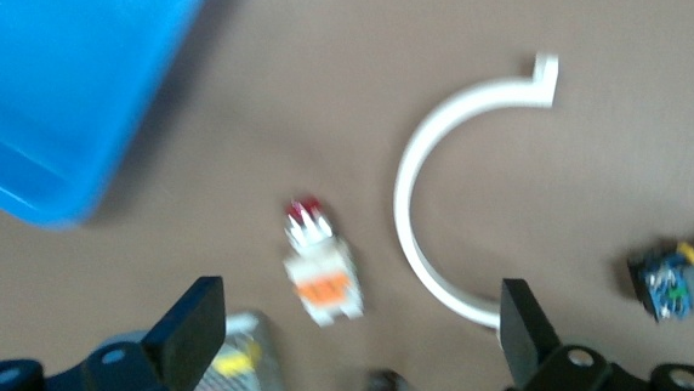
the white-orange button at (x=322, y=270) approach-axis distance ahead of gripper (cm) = 13.7
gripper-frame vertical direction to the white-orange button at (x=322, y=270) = down
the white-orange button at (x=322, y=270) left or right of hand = left
